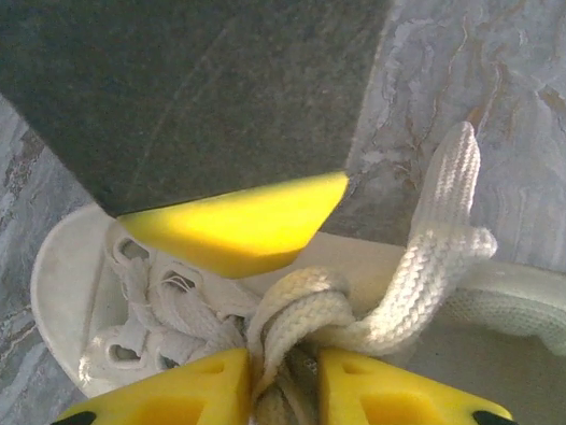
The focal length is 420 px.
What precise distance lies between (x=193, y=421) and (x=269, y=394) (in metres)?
0.023

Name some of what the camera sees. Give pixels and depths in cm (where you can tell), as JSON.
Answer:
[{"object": "snug knot", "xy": [299, 305], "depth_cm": 8.8}, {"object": "thin white woven lace", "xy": [274, 407]}]

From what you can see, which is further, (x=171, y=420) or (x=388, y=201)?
(x=388, y=201)

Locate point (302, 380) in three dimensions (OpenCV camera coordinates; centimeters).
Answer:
(0.4, 3.6, 9.2)

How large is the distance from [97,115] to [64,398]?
0.718 ft

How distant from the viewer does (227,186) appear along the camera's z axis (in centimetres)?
6.3

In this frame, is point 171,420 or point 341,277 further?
point 341,277

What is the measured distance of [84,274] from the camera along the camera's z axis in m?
0.168

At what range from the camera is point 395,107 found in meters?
0.186

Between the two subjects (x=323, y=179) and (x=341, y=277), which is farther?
(x=341, y=277)

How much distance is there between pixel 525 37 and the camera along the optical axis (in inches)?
6.74

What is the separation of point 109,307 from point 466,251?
0.424 feet

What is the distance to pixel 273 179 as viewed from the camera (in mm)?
63

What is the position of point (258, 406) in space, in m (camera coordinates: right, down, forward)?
(-0.005, 0.041, 0.088)

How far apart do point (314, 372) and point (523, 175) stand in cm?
11.8

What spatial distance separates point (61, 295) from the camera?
170mm

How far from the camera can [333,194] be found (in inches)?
2.56

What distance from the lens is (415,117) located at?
0.595 ft
